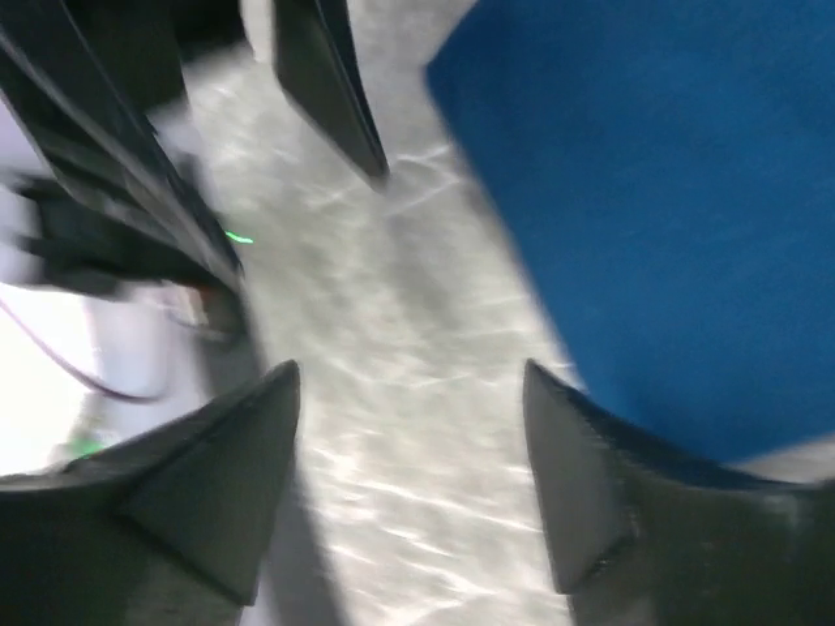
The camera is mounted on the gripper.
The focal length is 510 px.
<question>How far should the hand move laterally to line up with the blue cloth @ (647, 140)?
Options: 3.5 in to the right | 3.5 in to the left</question>
<answer>3.5 in to the right</answer>
<question>Forward gap along the gripper's pointing direction between gripper tips and the blue cloth @ (647, 140)?
Options: 3.8 in | 7.4 in</question>
<answer>3.8 in</answer>
